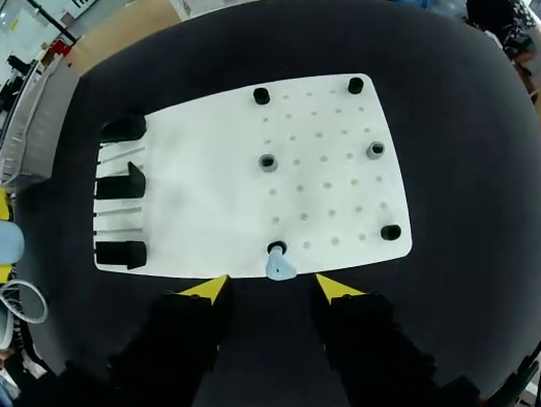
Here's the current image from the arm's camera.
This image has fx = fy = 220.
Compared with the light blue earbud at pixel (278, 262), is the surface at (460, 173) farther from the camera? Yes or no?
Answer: Yes
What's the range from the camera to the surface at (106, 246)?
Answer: 15 centimetres
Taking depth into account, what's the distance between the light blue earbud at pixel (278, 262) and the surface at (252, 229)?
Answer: 4 centimetres
